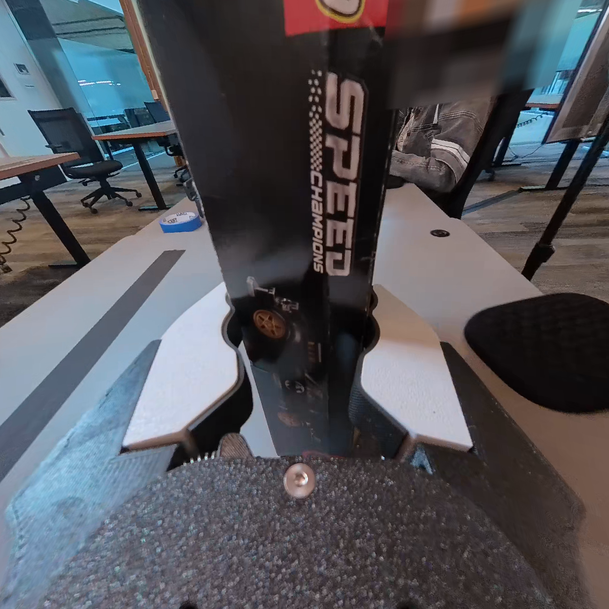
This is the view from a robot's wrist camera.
What's the depth of point (450, 387) in this frame? 7.3 centimetres
Can you tell me which is farther away, point (479, 605) or point (62, 385)? point (62, 385)
Tell me the distance from the viewpoint to point (15, 307). 165.7 centimetres
I'd like the distance from the camera to point (64, 121). 287.7 centimetres
Q: distance between point (62, 385) and point (409, 180)? 94.2 centimetres
distance from camera to point (16, 258)? 224.7 centimetres
Estimate the camera's range to point (409, 180). 81.6 centimetres
